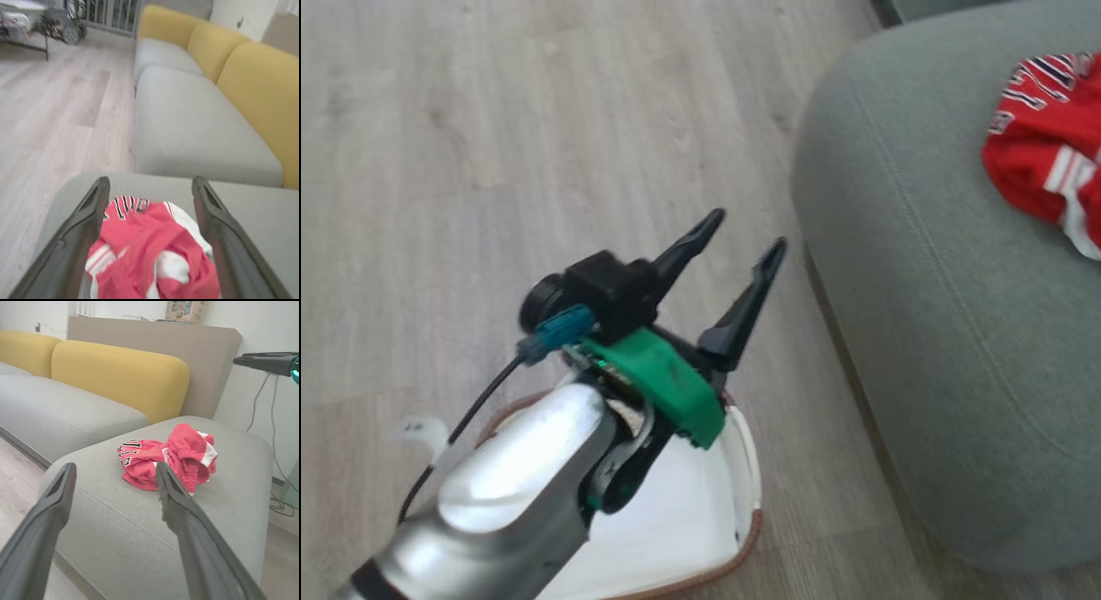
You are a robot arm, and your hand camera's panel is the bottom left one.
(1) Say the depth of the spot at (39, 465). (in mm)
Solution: 1058 mm
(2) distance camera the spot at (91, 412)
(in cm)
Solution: 94.0 cm
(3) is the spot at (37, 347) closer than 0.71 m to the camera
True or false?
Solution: False
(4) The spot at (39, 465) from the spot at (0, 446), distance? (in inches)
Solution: 13.1 in
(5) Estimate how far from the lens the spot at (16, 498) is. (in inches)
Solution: 31.5 in
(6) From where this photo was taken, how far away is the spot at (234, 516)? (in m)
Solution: 0.481 m
